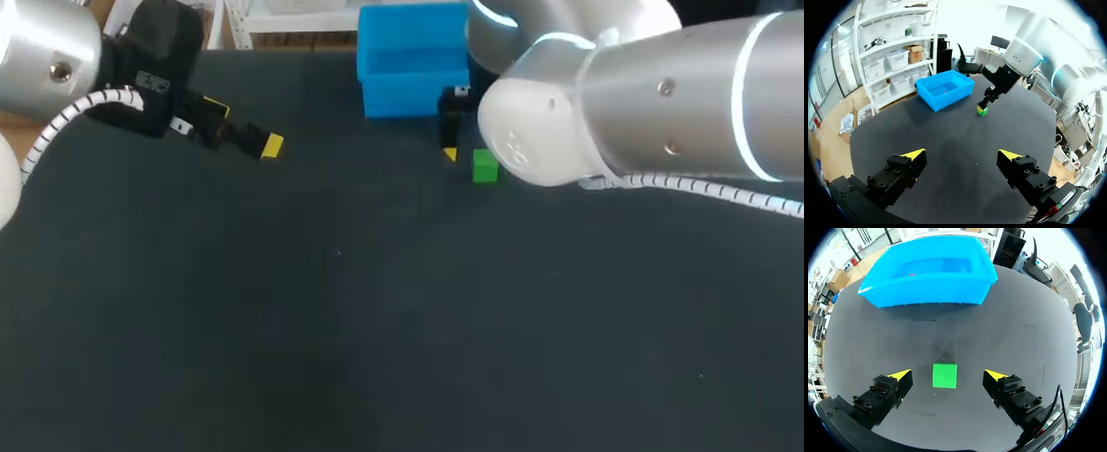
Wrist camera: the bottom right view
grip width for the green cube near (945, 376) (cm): 2.8
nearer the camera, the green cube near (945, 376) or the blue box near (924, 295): green cube
